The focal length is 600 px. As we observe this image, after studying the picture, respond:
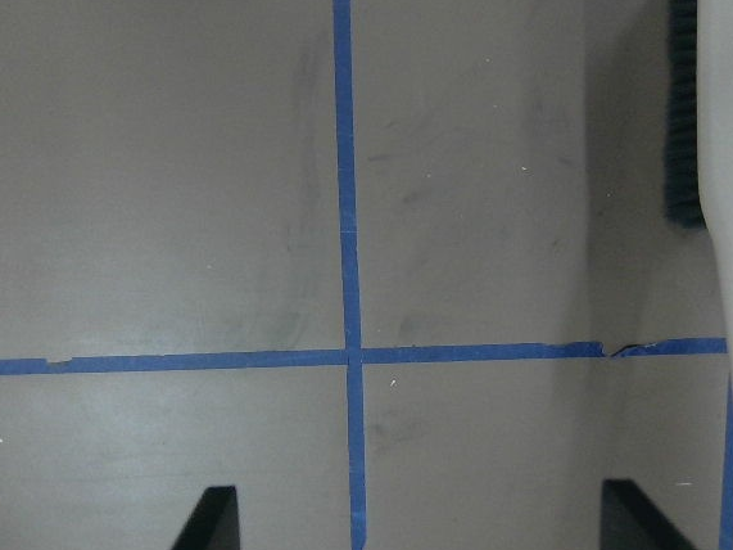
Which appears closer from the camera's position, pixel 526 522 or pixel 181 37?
pixel 181 37

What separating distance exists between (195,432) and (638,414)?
0.279m

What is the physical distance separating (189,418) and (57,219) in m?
0.145

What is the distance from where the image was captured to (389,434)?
1.229 feet

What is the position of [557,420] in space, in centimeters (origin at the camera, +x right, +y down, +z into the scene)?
(12.0, 9.2, 37.3)

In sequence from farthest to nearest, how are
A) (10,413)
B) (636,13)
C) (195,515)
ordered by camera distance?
(10,413), (636,13), (195,515)

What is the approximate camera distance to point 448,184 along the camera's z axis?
14.05 inches

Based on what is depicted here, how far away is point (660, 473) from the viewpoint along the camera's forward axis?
0.377 m

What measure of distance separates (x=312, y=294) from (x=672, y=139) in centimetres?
23.4

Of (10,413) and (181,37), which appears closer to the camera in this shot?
(181,37)

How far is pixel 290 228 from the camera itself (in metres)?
0.360

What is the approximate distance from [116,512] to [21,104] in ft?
0.845

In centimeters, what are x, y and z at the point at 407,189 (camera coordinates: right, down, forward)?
(2.5, -5.1, 35.7)

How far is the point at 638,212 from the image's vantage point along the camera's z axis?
358 mm

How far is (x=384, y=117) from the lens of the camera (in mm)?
353

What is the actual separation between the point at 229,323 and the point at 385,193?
124mm

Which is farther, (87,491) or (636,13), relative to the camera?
(87,491)

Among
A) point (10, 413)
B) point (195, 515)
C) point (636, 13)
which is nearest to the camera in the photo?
point (195, 515)

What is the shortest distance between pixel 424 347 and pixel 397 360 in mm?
19

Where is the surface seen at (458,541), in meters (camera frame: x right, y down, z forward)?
(0.060, 0.172, 0.382)

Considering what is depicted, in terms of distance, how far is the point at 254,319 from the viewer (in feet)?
1.203

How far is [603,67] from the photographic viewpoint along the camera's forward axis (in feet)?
1.143

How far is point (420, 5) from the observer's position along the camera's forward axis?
1.133 feet
